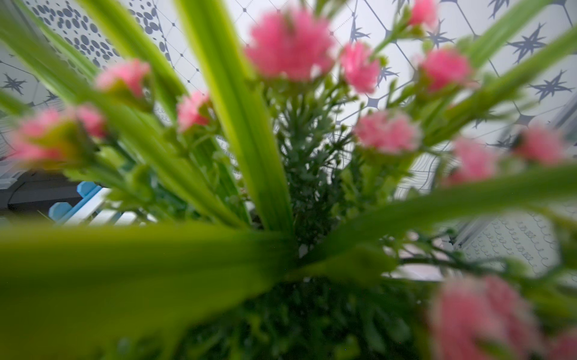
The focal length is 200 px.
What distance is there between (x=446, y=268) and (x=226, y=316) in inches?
2.46

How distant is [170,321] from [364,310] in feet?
0.175

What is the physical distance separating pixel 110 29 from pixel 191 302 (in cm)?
8.9

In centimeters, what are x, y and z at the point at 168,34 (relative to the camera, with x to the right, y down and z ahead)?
(-26.5, -30.0, 45.7)

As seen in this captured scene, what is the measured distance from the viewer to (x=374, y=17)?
13.70 inches

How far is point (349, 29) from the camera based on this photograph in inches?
14.45

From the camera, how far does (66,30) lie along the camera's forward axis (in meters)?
0.514

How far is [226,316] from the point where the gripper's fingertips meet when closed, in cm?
4.5

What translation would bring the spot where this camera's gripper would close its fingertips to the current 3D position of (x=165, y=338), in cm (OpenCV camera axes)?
(-3.2, -1.1, -4.2)

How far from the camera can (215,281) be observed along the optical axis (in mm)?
51

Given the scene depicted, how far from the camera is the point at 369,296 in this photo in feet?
0.196

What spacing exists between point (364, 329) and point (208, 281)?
47mm

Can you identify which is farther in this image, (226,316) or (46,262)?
(226,316)

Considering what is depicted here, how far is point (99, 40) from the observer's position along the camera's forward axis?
508 millimetres

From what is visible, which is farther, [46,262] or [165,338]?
[165,338]

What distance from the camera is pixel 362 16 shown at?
35.1cm

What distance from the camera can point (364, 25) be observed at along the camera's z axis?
1.175 feet

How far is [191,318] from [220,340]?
0.012 metres

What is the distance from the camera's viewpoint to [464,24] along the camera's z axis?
32.4 centimetres

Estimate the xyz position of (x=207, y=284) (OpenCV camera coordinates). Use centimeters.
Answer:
(-1.9, 2.5, 5.0)

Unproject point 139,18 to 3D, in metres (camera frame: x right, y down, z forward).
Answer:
(-0.327, -0.330, 0.451)
